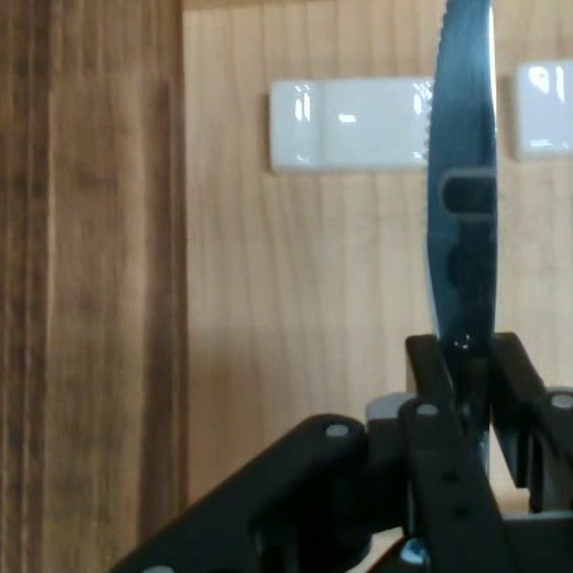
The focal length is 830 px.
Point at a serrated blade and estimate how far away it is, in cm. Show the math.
Pixel: (462, 144)
Edge pixels: (428, 171), (495, 171)
Span in the image = 495 - 428 = 67 px
Real span ≈ 1.4 cm
Distance from the camera = focal length × real span / span in the image = 830 × 1.4 / 67 = 17.3 cm
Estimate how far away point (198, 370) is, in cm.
41.2
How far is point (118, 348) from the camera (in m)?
0.31
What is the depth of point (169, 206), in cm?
31.4
